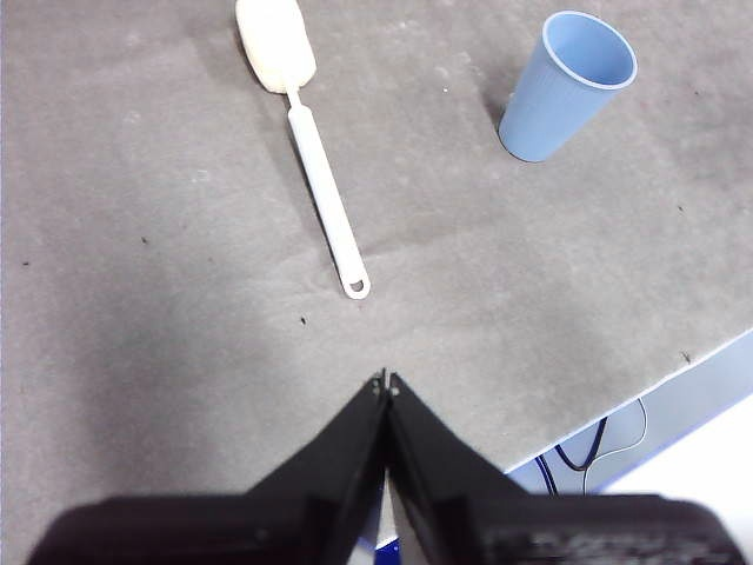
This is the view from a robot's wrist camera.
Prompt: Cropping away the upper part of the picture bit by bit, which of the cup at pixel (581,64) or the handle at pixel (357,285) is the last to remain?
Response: the handle

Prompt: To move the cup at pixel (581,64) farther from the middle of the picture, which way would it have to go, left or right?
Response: right

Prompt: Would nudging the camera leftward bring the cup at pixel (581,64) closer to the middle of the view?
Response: no

